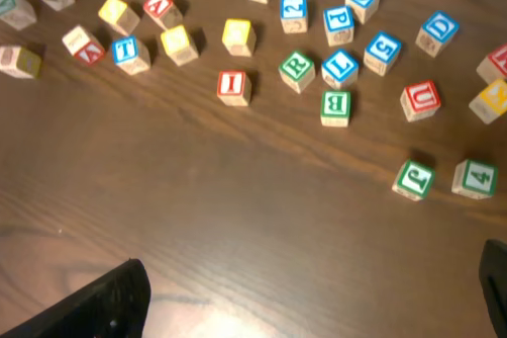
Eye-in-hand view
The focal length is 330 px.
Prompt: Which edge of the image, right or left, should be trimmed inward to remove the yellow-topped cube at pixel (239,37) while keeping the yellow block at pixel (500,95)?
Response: left

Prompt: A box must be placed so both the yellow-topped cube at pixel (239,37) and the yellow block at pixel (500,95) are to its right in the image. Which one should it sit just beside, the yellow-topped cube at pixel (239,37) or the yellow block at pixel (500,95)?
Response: the yellow-topped cube

